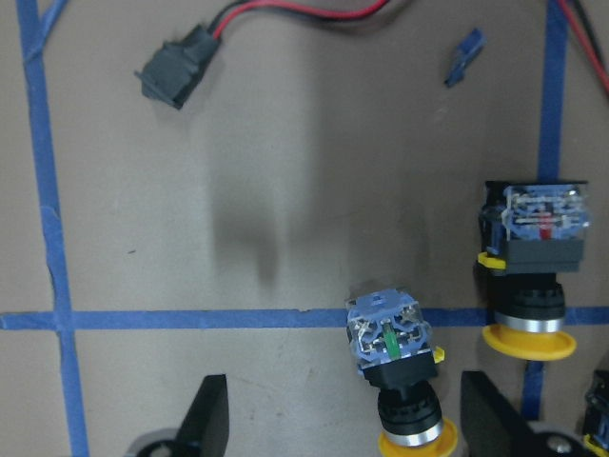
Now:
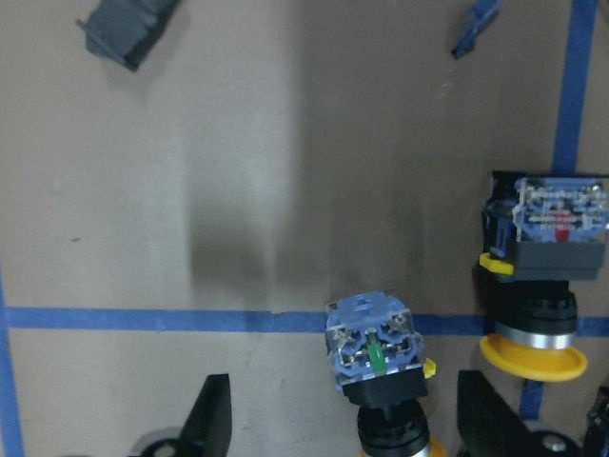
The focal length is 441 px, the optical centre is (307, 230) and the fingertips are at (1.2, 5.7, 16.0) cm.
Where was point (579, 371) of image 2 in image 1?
[569, 351]
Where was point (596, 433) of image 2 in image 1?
[593, 412]
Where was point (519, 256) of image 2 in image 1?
[509, 253]
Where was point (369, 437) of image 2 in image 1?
[389, 415]
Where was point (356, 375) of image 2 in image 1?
[375, 359]
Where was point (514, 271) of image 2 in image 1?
[506, 266]
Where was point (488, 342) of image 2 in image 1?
[490, 330]
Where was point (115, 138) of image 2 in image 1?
[164, 165]
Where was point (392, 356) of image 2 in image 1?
[405, 343]
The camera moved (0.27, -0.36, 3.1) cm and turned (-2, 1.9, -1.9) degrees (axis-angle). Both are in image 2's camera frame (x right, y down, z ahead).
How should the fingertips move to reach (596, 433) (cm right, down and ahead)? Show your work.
Same point in image 1: (593, 412)
Lens distortion: small
Corrected for the turn = (593, 412) rotated by (2, -1.9, 1.9) degrees = (563, 400)
Disparity in x = 563 - 596 = -33 px
Pixels from centre = 563 - 307 = 256 px
Depth = (focal length · move right - pixels from centre · move ahead) / disparity = (441 · 0.27 - 256 · 3.1) / (-33) = (119.07 - 793.6) / (-33) = -674.53 / (-33) = 20.4 cm
Right of the camera = (x - centre x) · depth / focal length = (596 - 307) · 20.4 / 441 = 13.4 cm
Down from the camera = (y - centre y) · depth / focal length = (433 - 230) · 20.4 / 441 = 9.4 cm
Offset = (right, down, depth) - fingertips = (13.4, 9.4, 20.4) - (1.2, 5.7, 16.0) = (12.2, 3.7, 4.4) cm
Between the fingers? no
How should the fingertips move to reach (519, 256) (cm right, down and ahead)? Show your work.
Same point in image 1: (509, 253)
Lens distortion: small
Corrected for the turn = (509, 253) rotated by (2, -1.9, 1.9) degrees = (491, 244)
Disparity in x = 491 - 519 = -28 px
Pixels from centre = 491 - 307 = 184 px
Depth = (focal length · move right - pixels from centre · move ahead) / disparity = (441 · 0.27 - 184 · 3.1) / (-28) = (119.07 - 570.4) / (-28) = -451.33 / (-28) = 16.1 cm
Right of the camera = (x - centre x) · depth / focal length = (519 - 307) · 16.1 / 441 = 7.7 cm
Down from the camera = (y - centre y) · depth / focal length = (256 - 230) · 16.1 / 441 = 0.9 cm
Offset = (right, down, depth) - fingertips = (7.7, 0.9, 16.1) - (1.2, 5.7, 16.0) = (6.5, -4.8, 0.1) cm
Between the fingers? no
